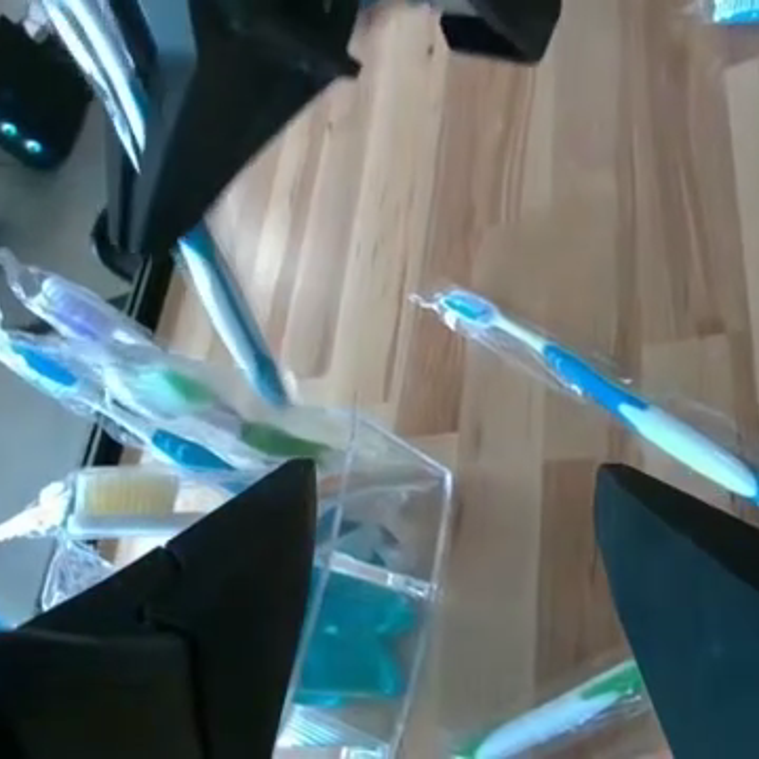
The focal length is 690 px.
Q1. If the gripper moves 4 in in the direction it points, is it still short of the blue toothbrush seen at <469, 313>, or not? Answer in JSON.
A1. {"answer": true}

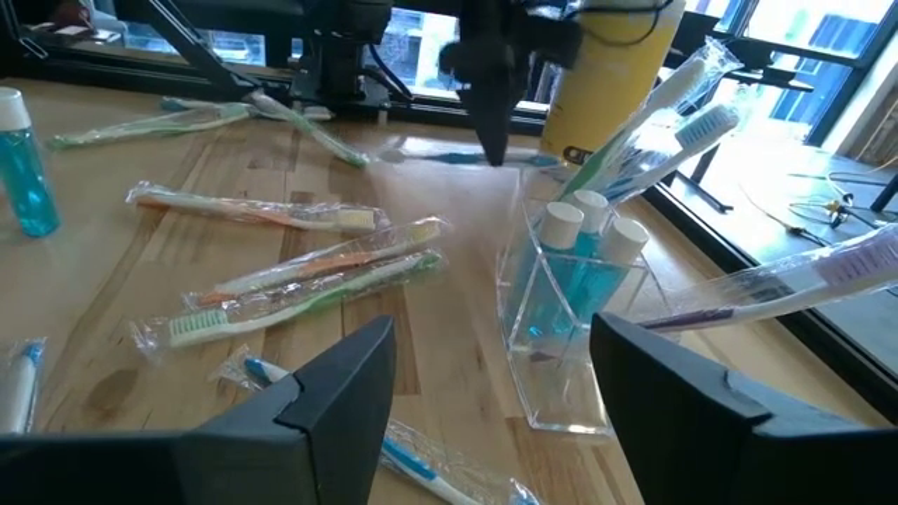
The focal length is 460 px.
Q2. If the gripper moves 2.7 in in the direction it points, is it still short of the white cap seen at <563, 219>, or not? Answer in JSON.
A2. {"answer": true}

